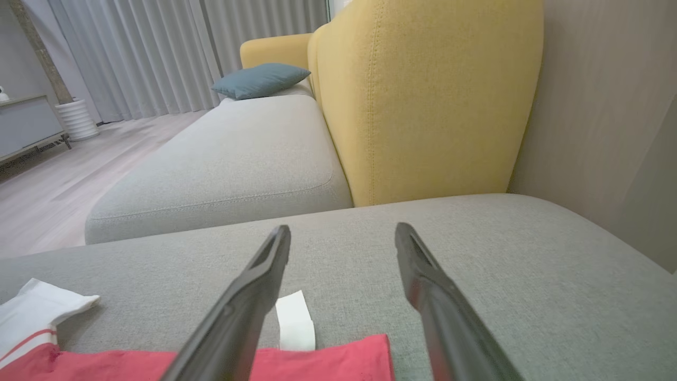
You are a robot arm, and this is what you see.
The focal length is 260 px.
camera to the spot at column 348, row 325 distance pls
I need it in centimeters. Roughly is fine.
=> 21 cm
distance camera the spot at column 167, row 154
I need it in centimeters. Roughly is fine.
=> 68 cm
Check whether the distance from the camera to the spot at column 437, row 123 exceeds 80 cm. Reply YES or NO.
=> NO
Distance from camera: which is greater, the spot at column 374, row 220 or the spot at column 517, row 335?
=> The spot at column 374, row 220
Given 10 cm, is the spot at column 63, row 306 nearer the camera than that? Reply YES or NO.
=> NO
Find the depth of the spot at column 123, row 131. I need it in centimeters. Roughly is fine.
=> 271 cm
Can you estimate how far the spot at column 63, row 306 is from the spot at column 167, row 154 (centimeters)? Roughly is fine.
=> 54 cm
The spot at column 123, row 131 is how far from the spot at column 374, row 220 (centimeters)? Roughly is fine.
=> 344 cm
